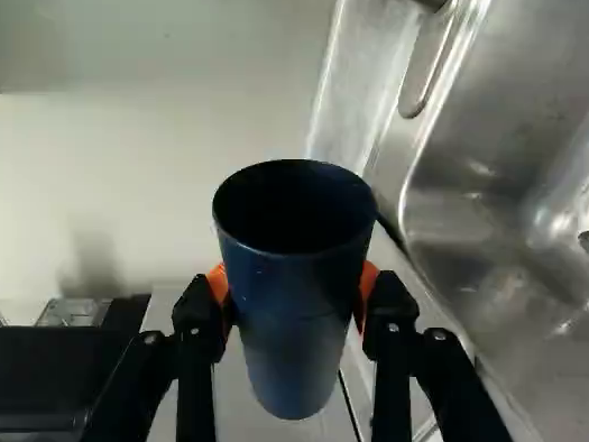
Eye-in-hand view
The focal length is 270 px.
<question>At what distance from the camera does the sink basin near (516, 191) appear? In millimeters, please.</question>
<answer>325</answer>
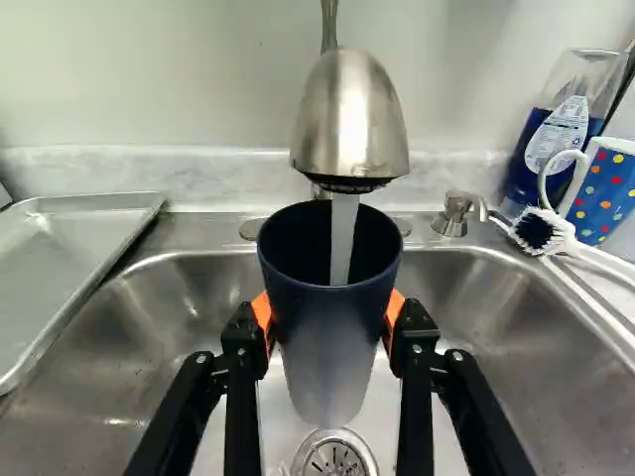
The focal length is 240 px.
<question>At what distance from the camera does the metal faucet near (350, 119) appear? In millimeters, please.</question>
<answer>90</answer>
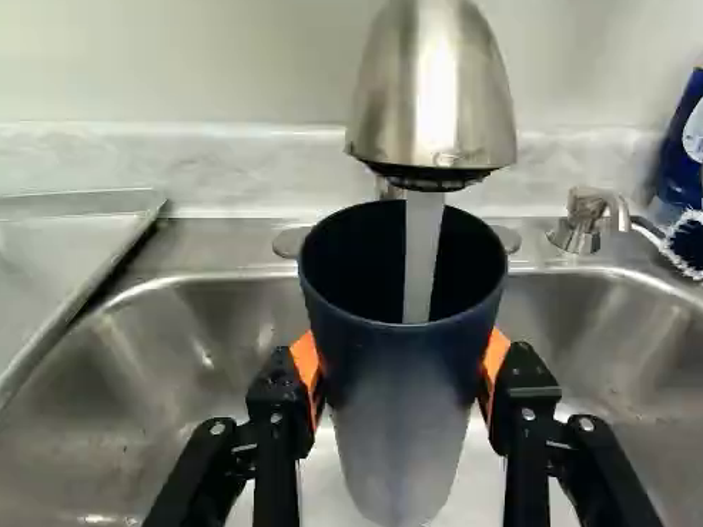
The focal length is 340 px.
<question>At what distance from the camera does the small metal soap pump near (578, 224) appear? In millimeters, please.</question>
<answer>333</answer>
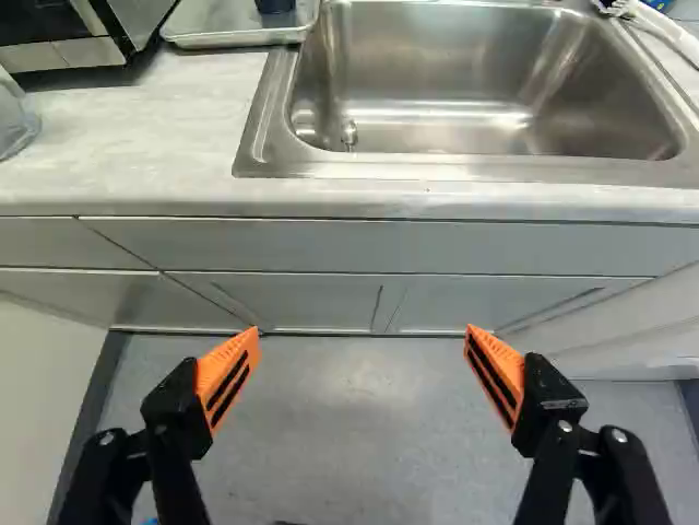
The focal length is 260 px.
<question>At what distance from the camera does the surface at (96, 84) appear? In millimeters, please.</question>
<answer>371</answer>
